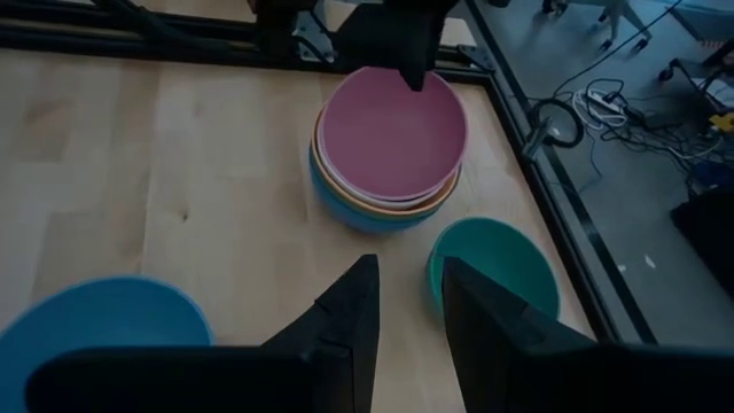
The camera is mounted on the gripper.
Q: lateral offset of the light blue bowl @ (116, 311) from the end effector's fingertips. Answer in a sentence. I'd say 0.222 m left.
Report the distance the light blue bowl @ (116, 311) lies ahead of the fingertips along the gripper's heading. Tell me briefly. 0.163 m more.
What is the distance that the fingertips are from the teal bowl @ (479, 240)? Answer in a sentence. It measures 0.358 m.
Along the gripper's axis, how far is the magenta bowl @ (393, 127) ahead of the jaws? Answer in a sentence. It's 0.324 m.
